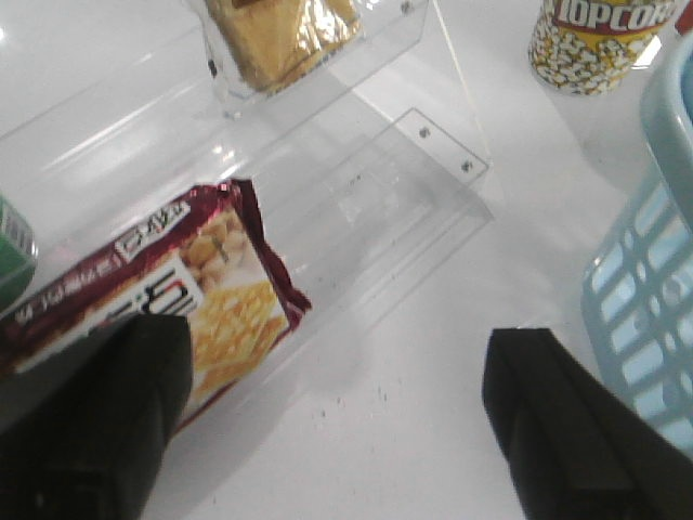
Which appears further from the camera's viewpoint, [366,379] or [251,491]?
[366,379]

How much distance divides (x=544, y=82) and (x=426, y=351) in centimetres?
27.6

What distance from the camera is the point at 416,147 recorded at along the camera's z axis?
444mm

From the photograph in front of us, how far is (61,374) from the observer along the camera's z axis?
0.082m

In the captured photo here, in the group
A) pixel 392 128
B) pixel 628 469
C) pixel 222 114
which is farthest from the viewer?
pixel 392 128

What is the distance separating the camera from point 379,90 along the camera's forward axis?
477 millimetres

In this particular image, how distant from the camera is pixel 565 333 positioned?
0.367m

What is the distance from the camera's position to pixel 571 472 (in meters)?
0.070

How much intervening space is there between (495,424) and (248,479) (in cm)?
25.8

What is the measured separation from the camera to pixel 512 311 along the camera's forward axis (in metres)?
0.374

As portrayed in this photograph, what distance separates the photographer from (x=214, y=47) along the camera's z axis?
292 mm

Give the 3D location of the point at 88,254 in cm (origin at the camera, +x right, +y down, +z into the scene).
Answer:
(-12.8, 0.9, 26.3)

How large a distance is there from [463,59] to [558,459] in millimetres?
474

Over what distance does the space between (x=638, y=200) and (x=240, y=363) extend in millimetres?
242

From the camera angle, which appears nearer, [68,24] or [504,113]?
[504,113]

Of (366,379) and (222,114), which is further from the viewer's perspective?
(366,379)

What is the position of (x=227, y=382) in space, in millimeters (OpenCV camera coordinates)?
(-72, 88, 319)

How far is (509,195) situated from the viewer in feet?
1.384

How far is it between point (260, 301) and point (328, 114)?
21.4 cm

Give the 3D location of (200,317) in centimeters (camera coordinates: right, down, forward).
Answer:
(-7.6, 4.3, 27.7)

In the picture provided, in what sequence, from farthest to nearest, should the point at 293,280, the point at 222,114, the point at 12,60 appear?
1. the point at 12,60
2. the point at 293,280
3. the point at 222,114

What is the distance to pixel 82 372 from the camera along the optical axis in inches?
3.31

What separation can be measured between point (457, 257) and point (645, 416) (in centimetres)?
15.3
